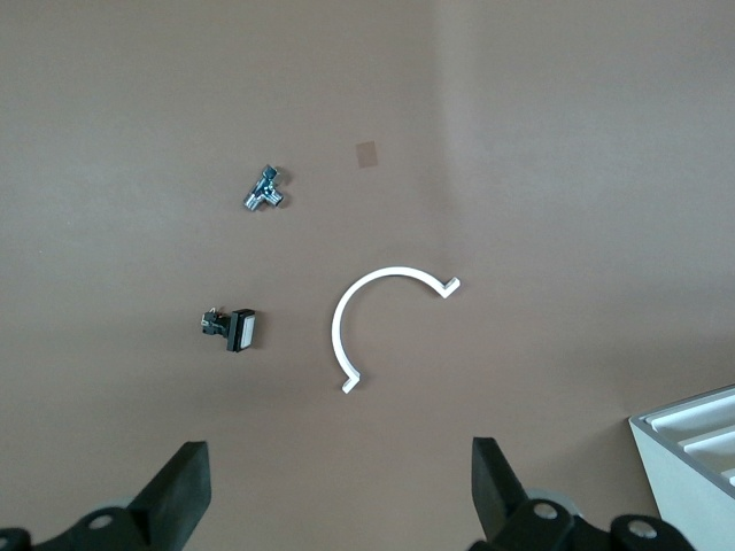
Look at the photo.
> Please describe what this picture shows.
Two dark gripper fingers extend into view at the bottom of the picture, facing a plain surface that holds a white curved strip, a shiny metallic fitting and a small black part, with part of a pale, divided container at the right edge.
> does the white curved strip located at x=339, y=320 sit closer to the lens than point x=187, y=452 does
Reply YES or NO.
NO.
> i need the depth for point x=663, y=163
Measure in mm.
About 535 millimeters.
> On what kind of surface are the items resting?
They are resting on a plain, greyish-beige surface.
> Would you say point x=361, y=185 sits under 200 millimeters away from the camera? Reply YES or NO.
NO.
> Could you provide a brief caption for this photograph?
Small parts before a robotic gripper
